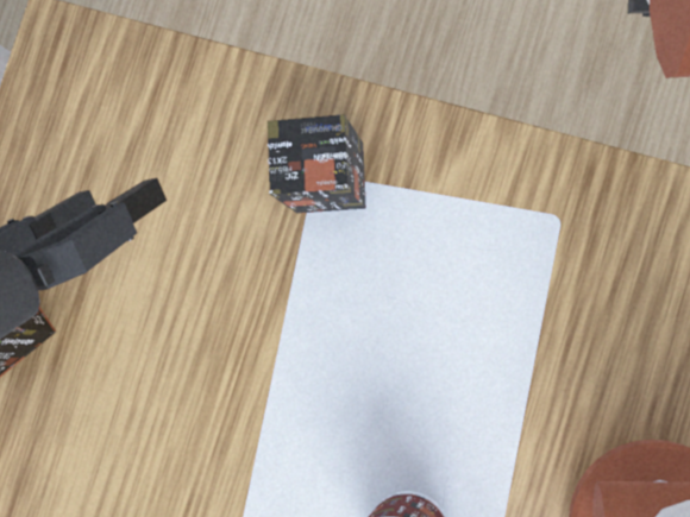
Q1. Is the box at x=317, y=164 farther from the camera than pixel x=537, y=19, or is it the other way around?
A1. pixel x=537, y=19

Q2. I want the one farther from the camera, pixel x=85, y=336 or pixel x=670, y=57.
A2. pixel x=85, y=336

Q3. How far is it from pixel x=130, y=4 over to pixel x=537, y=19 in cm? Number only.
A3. 67.4

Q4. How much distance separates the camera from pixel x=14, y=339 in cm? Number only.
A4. 76.8

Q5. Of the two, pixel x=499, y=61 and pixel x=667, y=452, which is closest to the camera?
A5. pixel x=667, y=452

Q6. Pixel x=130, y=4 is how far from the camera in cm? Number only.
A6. 156.0

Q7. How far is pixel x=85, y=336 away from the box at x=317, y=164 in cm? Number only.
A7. 27.8

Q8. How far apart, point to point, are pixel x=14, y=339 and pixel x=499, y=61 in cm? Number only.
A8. 92.9

